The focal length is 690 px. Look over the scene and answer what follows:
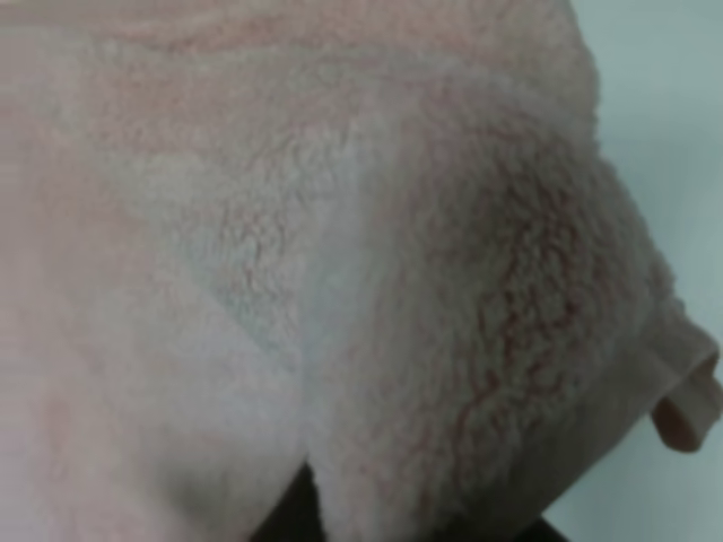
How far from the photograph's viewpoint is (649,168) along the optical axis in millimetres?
334

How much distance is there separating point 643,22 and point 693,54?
0.111 ft

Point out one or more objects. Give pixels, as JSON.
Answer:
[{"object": "fluffy towel", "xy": [339, 259]}]

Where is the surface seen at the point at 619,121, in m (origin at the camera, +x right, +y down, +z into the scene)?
(0.118, -0.070, 0.320)

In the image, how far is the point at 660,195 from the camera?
0.34 meters

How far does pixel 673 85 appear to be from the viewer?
323mm

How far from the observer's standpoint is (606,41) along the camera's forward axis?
0.30 m

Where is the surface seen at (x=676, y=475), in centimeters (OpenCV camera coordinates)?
(17.2, 11.2, 38.3)

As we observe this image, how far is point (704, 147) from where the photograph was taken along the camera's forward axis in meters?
0.34

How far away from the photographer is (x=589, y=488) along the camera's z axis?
14.96 inches

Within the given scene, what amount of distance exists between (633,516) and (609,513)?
0.01 metres

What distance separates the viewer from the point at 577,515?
38.3 centimetres

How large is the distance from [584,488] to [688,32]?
23.7cm

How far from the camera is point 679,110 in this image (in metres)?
0.33

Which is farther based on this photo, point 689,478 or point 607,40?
point 689,478

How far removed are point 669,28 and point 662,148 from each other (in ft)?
0.18
